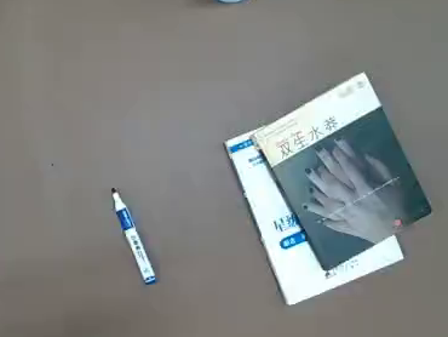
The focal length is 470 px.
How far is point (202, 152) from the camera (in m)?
0.630
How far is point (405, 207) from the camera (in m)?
0.622
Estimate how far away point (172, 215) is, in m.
0.633
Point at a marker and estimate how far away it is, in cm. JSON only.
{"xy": [142, 260], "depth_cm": 62.0}
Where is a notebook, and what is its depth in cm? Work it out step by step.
Location: (336, 156)
Edges: (307, 103), (381, 240)
Size in pixels = √((381 − 307)² + (240 − 103)²) = 156 px
Physical size ≈ 20.7 cm
Depth = focal length × physical size ÷ size in pixels = 470 × 20.7 ÷ 156 = 62.4 cm
